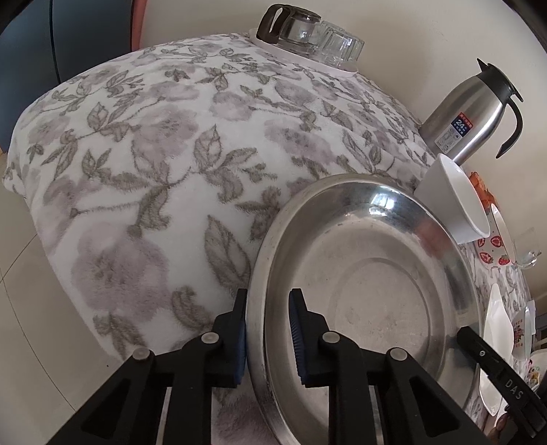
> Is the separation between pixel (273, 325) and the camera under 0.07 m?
nope
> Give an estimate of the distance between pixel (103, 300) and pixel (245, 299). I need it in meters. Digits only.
0.088
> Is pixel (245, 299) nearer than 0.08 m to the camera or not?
nope
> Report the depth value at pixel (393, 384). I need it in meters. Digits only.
0.052
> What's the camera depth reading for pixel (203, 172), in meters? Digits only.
0.164
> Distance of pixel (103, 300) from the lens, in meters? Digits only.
0.099
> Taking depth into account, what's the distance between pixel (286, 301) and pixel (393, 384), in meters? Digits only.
0.085
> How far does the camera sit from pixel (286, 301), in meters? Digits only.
0.130
